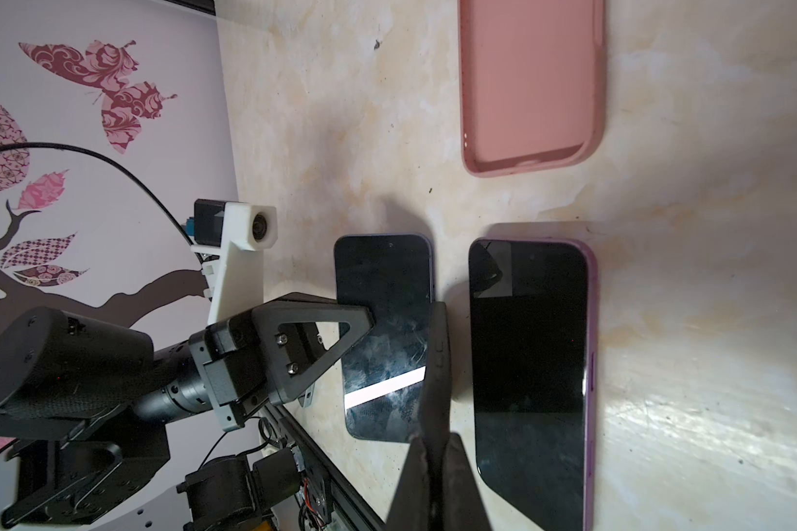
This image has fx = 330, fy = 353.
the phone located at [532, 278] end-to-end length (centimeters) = 14
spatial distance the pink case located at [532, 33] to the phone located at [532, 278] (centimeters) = 11
